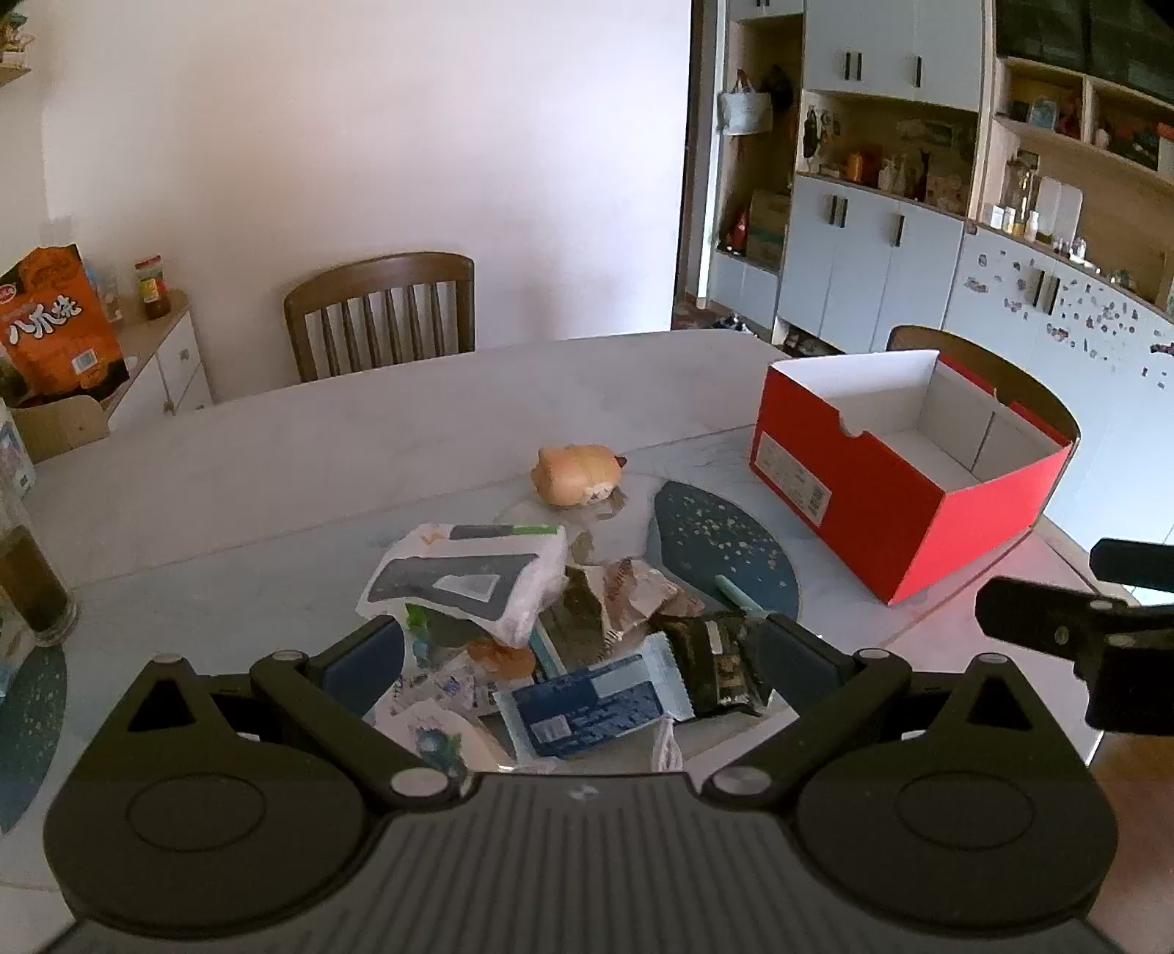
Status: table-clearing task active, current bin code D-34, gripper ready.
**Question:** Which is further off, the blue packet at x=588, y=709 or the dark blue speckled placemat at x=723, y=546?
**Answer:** dark blue speckled placemat

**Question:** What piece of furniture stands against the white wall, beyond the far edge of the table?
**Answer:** A wooden chair

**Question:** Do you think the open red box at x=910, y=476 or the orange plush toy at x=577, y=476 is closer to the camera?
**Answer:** open red box

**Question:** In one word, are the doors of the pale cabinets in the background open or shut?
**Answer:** Shut

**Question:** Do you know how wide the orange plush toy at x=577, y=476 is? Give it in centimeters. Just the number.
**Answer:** 5.0

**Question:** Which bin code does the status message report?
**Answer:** The status message reports bin code D-34.

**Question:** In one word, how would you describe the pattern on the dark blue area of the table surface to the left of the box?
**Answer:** Speckled

